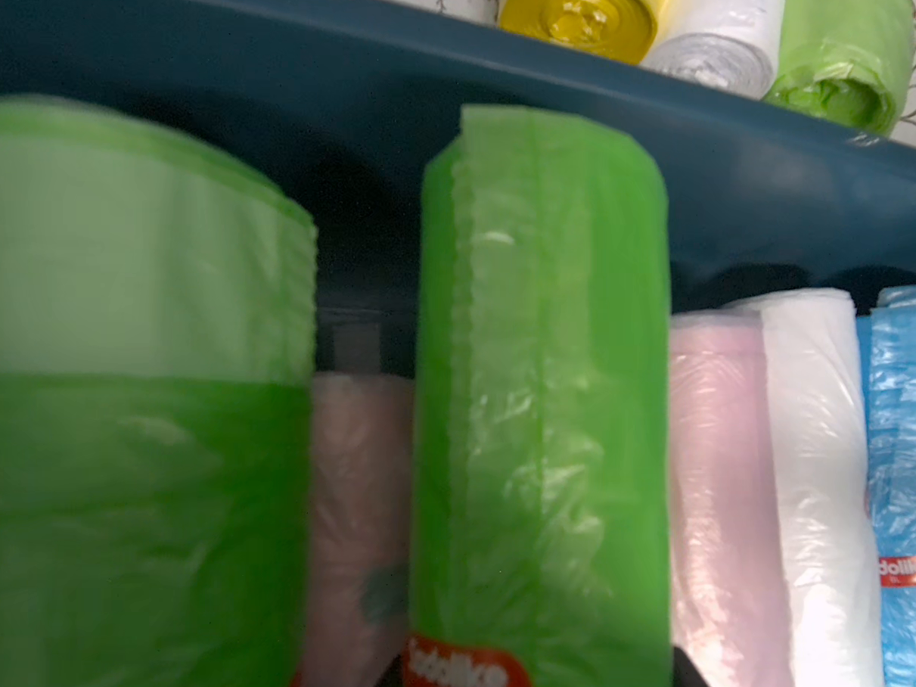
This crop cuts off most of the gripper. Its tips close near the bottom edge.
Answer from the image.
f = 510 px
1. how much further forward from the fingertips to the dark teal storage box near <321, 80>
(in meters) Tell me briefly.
Approximately 0.037 metres.
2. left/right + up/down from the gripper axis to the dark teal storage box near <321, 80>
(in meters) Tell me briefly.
Move the gripper 0.036 metres left and 0.092 metres up.
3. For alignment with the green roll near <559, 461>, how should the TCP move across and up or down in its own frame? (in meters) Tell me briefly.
The move is 0.003 metres right and 0.051 metres up.
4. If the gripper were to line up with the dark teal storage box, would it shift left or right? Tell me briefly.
Left, I think.
